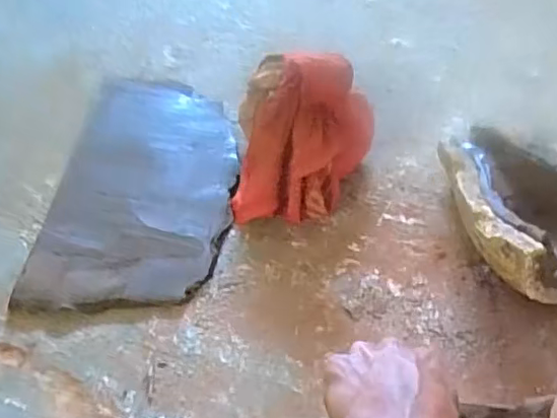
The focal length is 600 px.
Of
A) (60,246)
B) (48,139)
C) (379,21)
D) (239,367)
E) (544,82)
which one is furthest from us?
(379,21)

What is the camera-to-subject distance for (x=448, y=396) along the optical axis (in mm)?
387

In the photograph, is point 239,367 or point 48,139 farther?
point 48,139

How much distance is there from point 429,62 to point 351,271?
403 mm

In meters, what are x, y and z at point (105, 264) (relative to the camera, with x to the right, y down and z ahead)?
(-0.185, 0.059, 0.653)

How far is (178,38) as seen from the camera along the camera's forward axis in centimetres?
91.6

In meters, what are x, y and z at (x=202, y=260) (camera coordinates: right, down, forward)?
(-0.083, 0.056, 0.665)

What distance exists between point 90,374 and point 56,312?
0.08 metres

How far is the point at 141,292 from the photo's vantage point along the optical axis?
2.092 feet

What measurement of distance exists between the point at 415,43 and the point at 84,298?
618 mm

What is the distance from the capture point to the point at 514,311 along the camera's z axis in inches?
25.01

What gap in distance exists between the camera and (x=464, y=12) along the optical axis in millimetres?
986

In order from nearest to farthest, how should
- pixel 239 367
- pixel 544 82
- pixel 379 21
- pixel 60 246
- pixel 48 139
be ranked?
pixel 239 367
pixel 60 246
pixel 48 139
pixel 544 82
pixel 379 21

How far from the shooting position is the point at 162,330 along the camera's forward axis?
619 millimetres

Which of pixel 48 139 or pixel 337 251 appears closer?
pixel 337 251

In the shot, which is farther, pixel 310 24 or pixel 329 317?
pixel 310 24

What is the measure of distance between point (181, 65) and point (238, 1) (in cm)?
18.5

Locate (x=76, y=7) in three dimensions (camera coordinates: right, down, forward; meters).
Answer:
(-0.310, -0.310, 0.945)

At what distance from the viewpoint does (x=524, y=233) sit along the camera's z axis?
560mm

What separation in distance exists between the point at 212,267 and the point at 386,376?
311mm

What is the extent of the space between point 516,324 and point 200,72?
541 millimetres

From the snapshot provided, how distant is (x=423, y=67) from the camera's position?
2.924 ft

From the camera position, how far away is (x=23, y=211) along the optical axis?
70.1 cm
